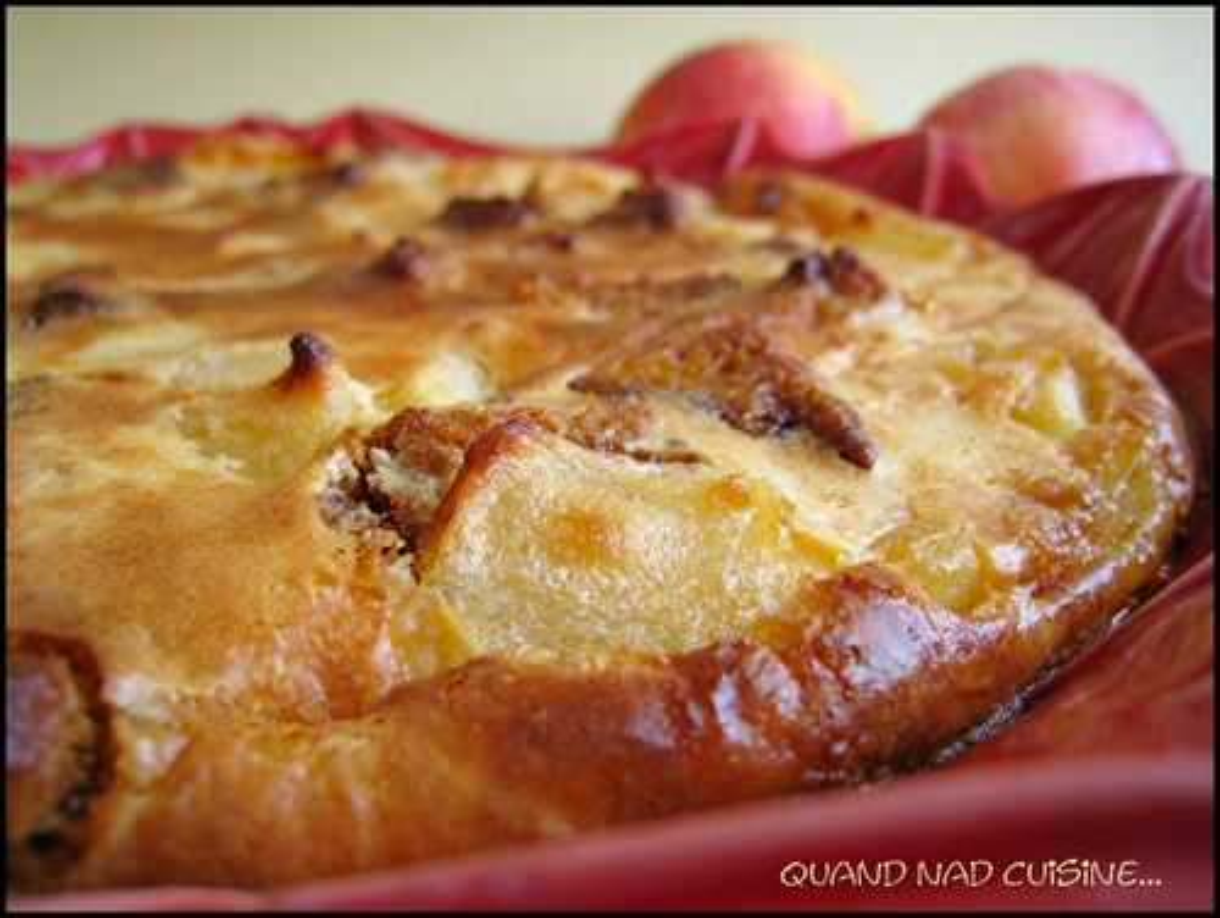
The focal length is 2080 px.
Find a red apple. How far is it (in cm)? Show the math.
Pixel: (1052, 130)
Edge pixels: (921, 120), (1172, 142)
Size in the image = sqrt((1172 - 921)^2 + (142 - 120)^2) = 252 px
True size: about 7.4 cm
Distance from the camera = focal length * true size / size in the image = 2080 * 7.4 / 252 = 61.1 cm
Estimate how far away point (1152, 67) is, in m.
0.77
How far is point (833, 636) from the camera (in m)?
0.36
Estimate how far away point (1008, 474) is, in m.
0.40
